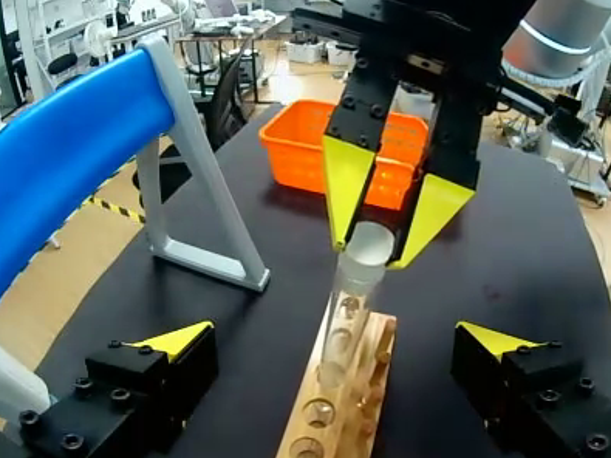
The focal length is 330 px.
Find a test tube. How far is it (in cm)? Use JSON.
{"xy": [364, 260], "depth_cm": 11.7}
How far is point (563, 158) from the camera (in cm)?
170.4
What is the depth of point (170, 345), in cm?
7.9
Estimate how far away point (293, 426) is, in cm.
17.8
